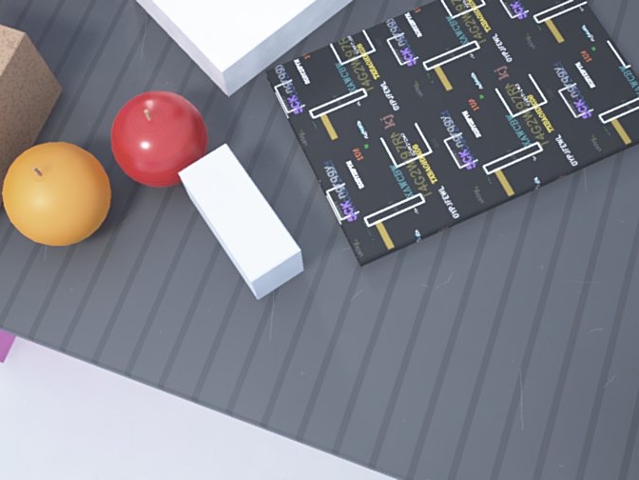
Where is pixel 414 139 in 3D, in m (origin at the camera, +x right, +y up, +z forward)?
(0.067, 0.071, 0.549)

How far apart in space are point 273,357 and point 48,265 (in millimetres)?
173

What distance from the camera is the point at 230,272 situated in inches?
20.86

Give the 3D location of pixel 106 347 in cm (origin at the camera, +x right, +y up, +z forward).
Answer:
(-14.3, -7.2, 51.5)

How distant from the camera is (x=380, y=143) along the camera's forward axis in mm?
549

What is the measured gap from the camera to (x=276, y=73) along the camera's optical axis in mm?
569

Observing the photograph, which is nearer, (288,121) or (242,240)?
(242,240)

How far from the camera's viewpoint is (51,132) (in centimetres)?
56.8

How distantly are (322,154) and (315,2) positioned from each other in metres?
0.113

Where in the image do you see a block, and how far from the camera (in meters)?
[242,221], 0.492 meters

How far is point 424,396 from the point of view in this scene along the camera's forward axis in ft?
1.642

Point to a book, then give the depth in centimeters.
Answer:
(458, 112), 55.5 centimeters

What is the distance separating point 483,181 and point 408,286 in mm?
90

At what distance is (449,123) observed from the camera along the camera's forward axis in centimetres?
55.3

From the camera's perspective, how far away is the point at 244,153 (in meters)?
0.559

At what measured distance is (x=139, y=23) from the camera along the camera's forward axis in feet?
1.958

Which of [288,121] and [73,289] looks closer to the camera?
[73,289]

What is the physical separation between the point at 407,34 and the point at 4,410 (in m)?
1.070
